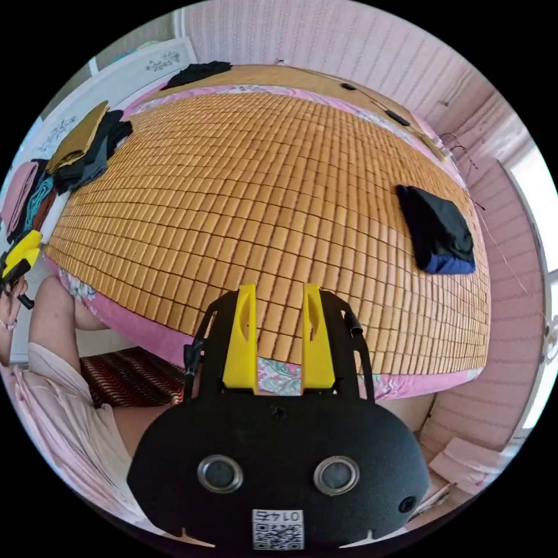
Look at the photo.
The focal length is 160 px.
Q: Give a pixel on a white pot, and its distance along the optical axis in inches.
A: No white pot in this image
